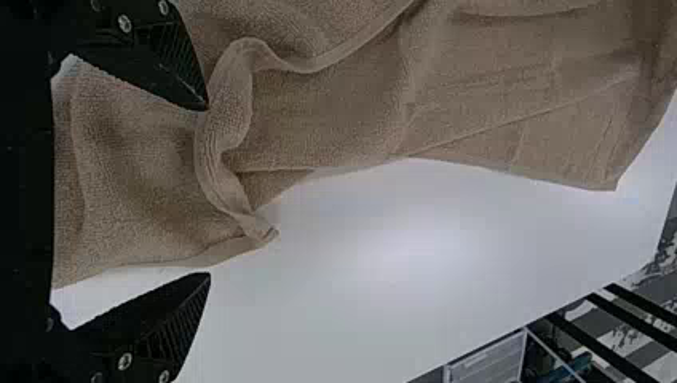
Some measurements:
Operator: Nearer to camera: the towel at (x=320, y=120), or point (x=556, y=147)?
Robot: towel at (x=320, y=120)
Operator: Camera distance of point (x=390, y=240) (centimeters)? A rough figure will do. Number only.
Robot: 34
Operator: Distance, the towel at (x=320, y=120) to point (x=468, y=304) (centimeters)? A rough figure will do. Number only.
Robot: 31
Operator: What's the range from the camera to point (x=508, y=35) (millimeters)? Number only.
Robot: 321
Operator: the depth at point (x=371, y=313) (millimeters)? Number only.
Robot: 366
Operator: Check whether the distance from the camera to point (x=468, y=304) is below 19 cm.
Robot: no
